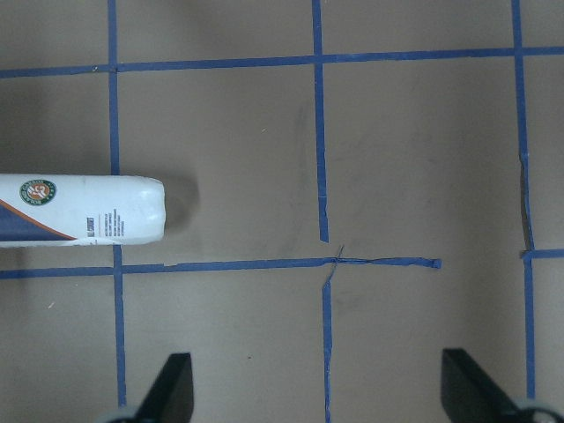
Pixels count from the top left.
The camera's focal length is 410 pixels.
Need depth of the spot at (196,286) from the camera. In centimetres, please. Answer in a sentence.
From where the picture was taken, the spot at (196,286) is about 48.7 centimetres away.
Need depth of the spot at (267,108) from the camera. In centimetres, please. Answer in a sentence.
From where the picture was taken, the spot at (267,108) is about 48.4 centimetres away.
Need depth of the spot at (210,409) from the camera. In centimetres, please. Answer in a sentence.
From where the picture was taken, the spot at (210,409) is about 48.8 centimetres away.
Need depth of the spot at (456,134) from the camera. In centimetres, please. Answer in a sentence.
From where the picture was taken, the spot at (456,134) is about 48.4 centimetres away.
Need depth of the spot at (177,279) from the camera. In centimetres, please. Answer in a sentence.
From where the picture was taken, the spot at (177,279) is about 48.6 centimetres away.
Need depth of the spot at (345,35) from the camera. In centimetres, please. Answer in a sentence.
From where the picture was taken, the spot at (345,35) is about 48.3 centimetres away.
